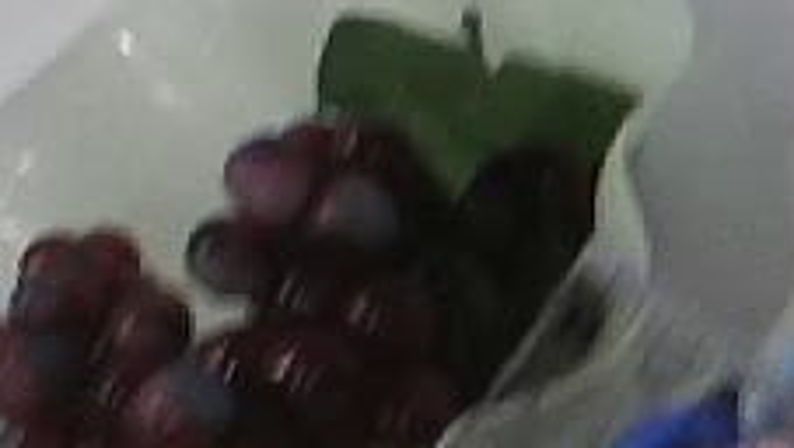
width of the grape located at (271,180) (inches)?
Roughly 0.7in

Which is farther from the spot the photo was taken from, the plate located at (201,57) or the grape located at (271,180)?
The plate

